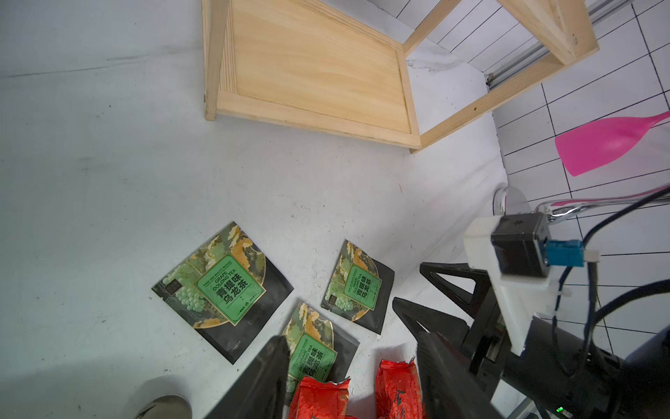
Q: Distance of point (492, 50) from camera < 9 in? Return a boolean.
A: false
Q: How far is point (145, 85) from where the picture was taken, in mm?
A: 211 mm from the camera.
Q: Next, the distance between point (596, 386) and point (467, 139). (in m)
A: approx 0.459 m
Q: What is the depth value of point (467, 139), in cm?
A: Close to 52.2 cm.
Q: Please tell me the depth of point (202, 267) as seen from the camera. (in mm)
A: The camera is 207 mm from point (202, 267).
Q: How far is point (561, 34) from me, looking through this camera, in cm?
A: About 21.2 cm from the camera.
